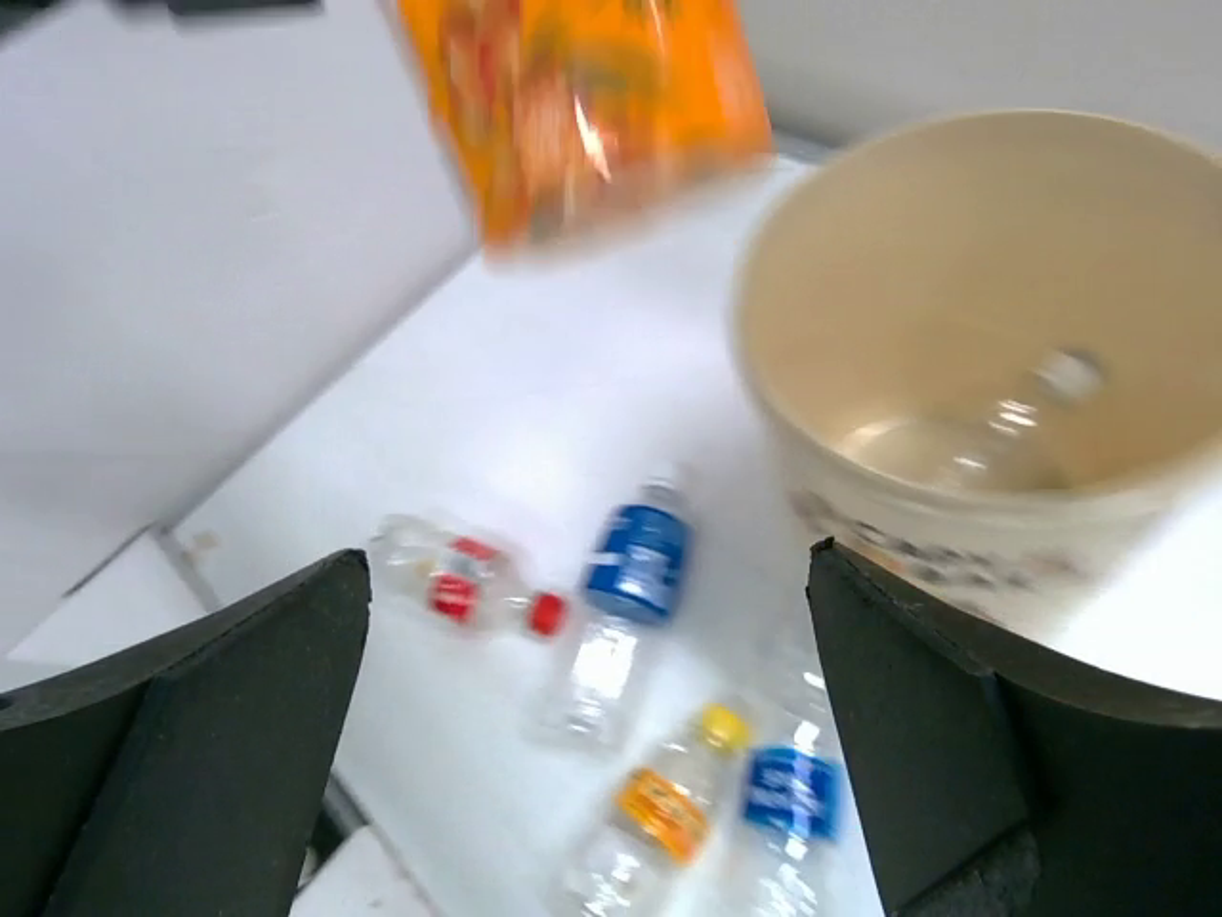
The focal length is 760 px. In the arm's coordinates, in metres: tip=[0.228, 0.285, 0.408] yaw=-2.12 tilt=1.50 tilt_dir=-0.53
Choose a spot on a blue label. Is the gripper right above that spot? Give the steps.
Blue label: at (791, 784)
Spot straight below the gripper: (768, 857)
Gap right in the image ≈ 0.022 m
Gap up in the image ≈ 0.027 m
Image right, in the arm's axes = (cos(yaw), sin(yaw)) = (cos(-2.12), sin(-2.12)) = (-0.522, -0.853)
Image up, in the arm's axes = (-sin(yaw), cos(yaw)) = (0.853, -0.522)
Move = gap right × image right + gap up × image up = 0.022 × (-0.522, -0.853) + 0.027 × (0.853, -0.522) = (0.012, -0.033) m
Goal = tip + move = (0.228, 0.285) + (0.012, -0.033) = (0.240, 0.252) m
Length of the move = √(0.012² + (-0.033)²) = 0.035 m
Lined up (within 0.02 m)? 0.035 ≥ 0.02, so no
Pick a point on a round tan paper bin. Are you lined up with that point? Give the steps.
Round tan paper bin: at (965, 247)
Spot straight below the gripper: (768, 857)
Gap right in the image ≈ 0.169 m
Gap up in the image ≈ 0.291 m
Image right, in the arm's axes = (cos(yaw), sin(yaw)) = (cos(-2.12), sin(-2.12)) = (-0.522, -0.853)
Image up, in the arm's axes = (-sin(yaw), cos(yaw)) = (0.853, -0.522)
Move = gap right × image right + gap up × image up = 0.169 × (-0.522, -0.853) + 0.291 × (0.853, -0.522) = (0.160, -0.296) m
Goal = tip + move = (0.228, 0.285) + (0.160, -0.296) = (0.388, -0.011) m
Length of the move = √(0.160² + (-0.296)²) = 0.336 m
Lined up (within 0.02 m)? 0.336 ≥ 0.02, so no
